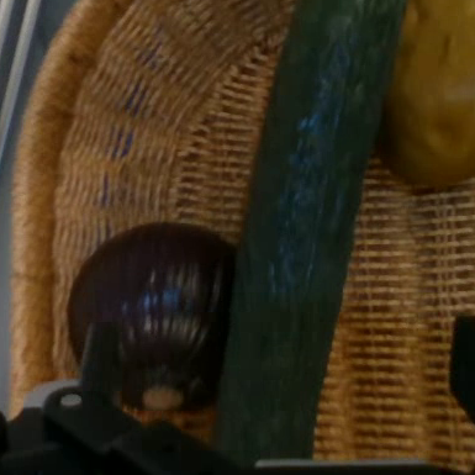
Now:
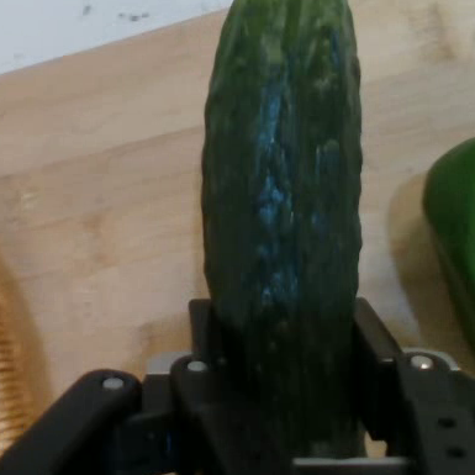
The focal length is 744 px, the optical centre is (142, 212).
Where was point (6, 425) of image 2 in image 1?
out of view
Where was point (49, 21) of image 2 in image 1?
out of view
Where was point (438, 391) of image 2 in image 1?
on the gripper
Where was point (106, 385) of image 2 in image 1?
on the gripper
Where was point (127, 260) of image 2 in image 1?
out of view
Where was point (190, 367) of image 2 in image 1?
on the gripper
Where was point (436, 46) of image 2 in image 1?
out of view
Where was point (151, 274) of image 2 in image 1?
out of view
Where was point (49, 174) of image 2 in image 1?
out of view
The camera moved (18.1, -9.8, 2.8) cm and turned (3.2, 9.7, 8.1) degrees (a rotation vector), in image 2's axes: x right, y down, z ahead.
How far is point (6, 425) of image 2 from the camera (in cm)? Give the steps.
Same point in image 1: out of view, so can't triangulate
Depth by eye ≈ 21.5 cm
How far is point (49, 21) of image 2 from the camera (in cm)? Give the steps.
Same point in image 1: out of view, so can't triangulate
Depth by eye ≈ 34.2 cm
